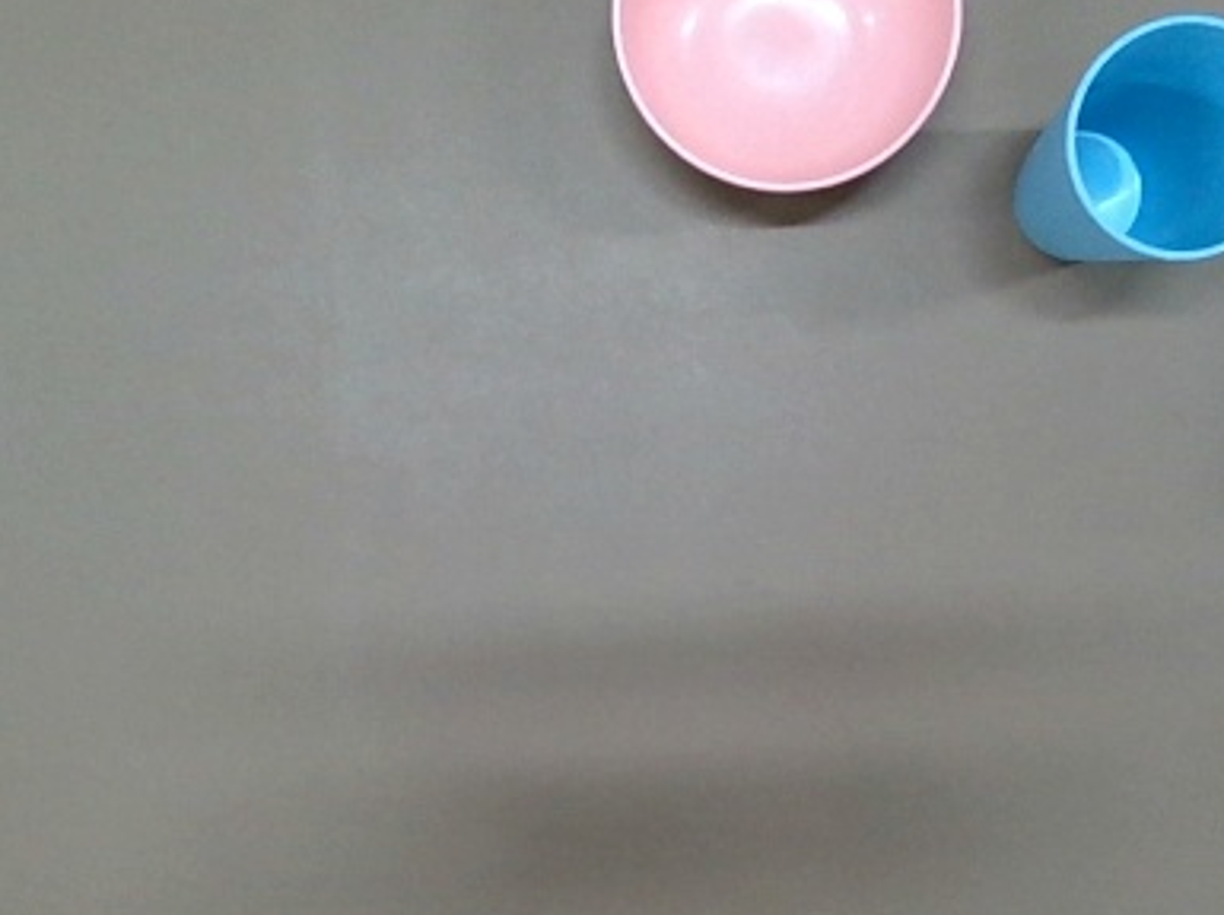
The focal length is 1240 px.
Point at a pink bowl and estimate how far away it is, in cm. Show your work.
Location: (783, 1)
Edges: (615, 12), (961, 12)
Apparent size = 961 - 615 = 346 px
Real size ≈ 13.5 cm
Depth = focal length × real size / apparent size = 1240 × 13.5 / 346 = 48.4 cm
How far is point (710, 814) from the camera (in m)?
0.558
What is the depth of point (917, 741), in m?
0.553
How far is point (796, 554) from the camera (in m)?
0.547
